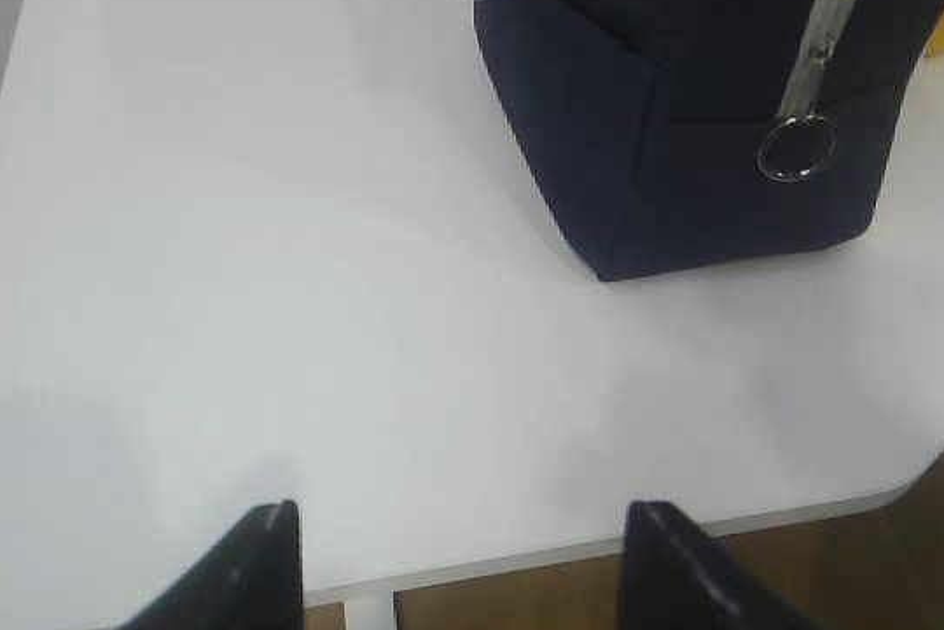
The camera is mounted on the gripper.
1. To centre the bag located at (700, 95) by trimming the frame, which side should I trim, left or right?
Left
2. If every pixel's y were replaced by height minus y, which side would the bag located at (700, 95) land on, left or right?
Right
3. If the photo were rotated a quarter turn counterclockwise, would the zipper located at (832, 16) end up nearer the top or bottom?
Top
